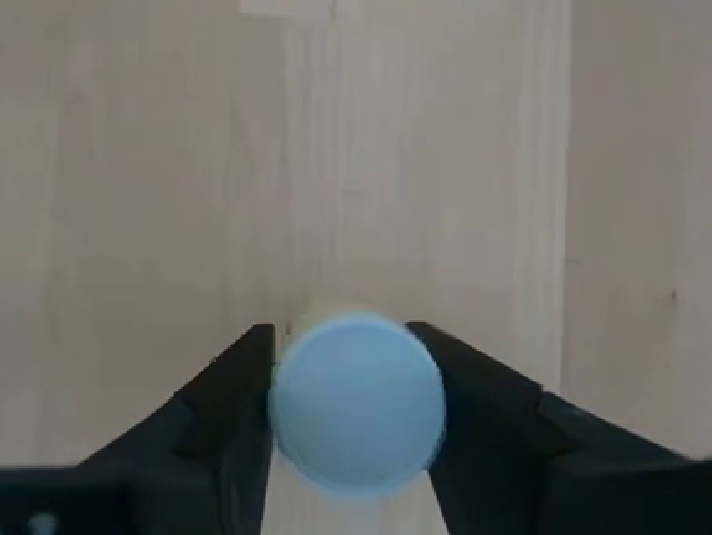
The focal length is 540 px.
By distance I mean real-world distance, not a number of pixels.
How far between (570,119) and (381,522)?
123mm

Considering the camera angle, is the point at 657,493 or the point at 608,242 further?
the point at 608,242

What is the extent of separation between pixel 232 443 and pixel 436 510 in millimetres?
105

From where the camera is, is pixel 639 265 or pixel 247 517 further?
pixel 639 265

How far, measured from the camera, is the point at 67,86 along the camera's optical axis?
14.1 centimetres

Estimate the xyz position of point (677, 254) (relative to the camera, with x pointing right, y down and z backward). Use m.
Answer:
(0.089, -0.004, -0.161)

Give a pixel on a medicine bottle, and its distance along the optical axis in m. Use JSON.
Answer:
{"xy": [357, 403], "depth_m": 0.082}

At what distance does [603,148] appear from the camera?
6.30 inches

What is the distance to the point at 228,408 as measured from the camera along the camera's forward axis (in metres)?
0.069

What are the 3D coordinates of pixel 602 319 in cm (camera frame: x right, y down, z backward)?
(6.7, 1.4, -15.8)

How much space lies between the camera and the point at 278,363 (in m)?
0.082

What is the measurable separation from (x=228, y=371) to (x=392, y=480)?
2.9 cm

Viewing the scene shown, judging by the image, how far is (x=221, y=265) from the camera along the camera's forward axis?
5.70 inches

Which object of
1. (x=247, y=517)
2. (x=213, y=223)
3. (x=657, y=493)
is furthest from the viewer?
(x=213, y=223)

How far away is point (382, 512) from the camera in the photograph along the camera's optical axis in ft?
0.485

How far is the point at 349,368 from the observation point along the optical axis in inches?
3.25

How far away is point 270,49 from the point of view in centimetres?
14.9

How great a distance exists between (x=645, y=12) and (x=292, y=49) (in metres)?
0.102
